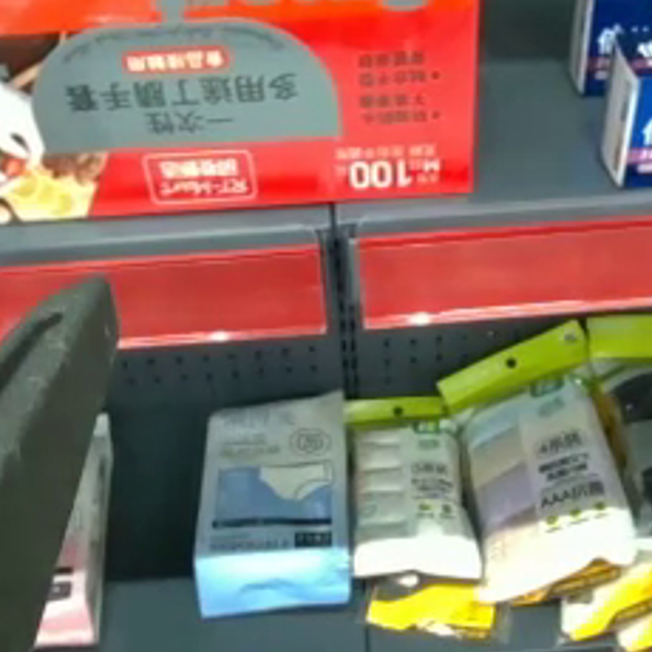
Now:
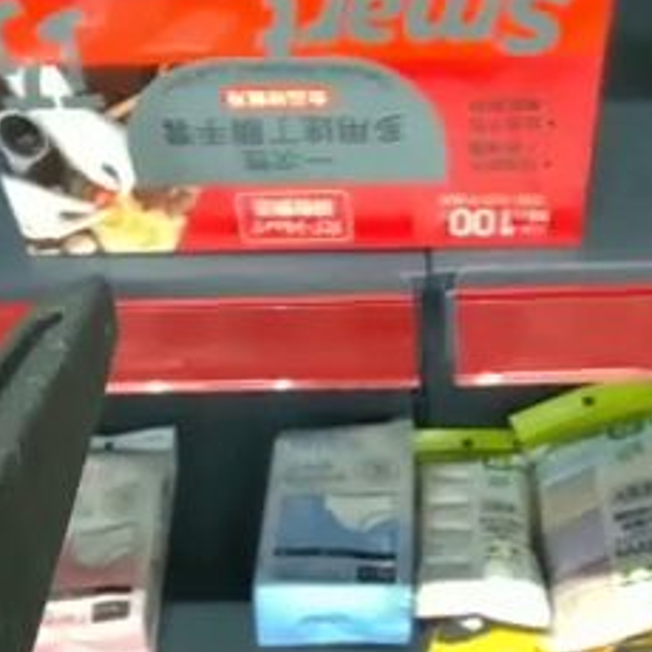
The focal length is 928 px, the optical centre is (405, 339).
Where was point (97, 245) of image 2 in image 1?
[11, 214]
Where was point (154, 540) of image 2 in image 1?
[93, 521]
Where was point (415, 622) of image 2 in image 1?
[353, 582]
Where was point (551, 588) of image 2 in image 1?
[482, 540]
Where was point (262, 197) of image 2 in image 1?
[168, 158]
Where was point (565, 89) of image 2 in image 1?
[445, 41]
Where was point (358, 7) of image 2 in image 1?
out of view
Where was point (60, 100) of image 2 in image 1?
out of view
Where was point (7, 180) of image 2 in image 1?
out of view
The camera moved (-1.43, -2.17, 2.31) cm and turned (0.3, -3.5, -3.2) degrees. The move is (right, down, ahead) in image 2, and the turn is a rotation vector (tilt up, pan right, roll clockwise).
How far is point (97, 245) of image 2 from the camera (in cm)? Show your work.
Same point in image 1: (11, 214)
Lens distortion: small
Corrected for the turn = (11, 214) rotated by (-0.3, 3.5, 3.2) degrees = (84, 202)
Shift in y = 202 - 245 = -43 px
Pixels from centre = 202 - 339 = -137 px
Depth = (focal length * move down - pixels from centre * move ahead) / shift = (928 * (-2.17) - (-137) * 2.31) / (-43) = (-2013.76 - (-316.47)) / (-43) = -1697.29 / (-43) = 39.5 cm
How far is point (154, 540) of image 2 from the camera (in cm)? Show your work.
Same point in image 1: (93, 521)
Lens distortion: small
Corrected for the turn = (93, 521) rotated by (-0.3, 3.5, 3.2) degrees = (145, 507)
Shift in y = 507 - 540 = -33 px
Pixels from centre = 507 - 339 = 168 px
Depth = (focal length * move down - pixels from centre * move ahead) / shift = (928 * (-2.17) - 168 * 2.31) / (-33) = (-2013.76 - 388.08) / (-33) = -2401.84 / (-33) = 72.8 cm
